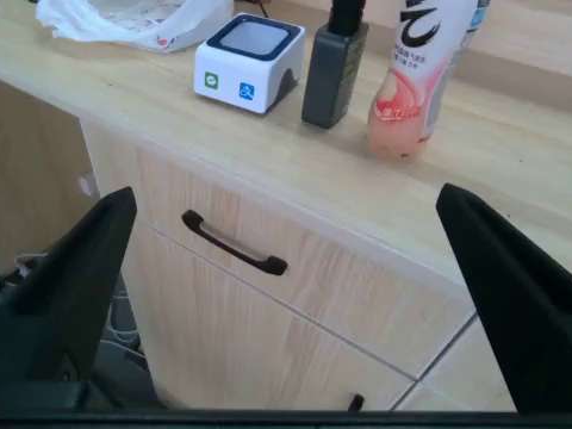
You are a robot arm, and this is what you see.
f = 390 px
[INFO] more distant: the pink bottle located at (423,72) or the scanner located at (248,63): scanner
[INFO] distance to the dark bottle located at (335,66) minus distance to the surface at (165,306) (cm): -27.5
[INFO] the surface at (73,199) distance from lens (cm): 142.0
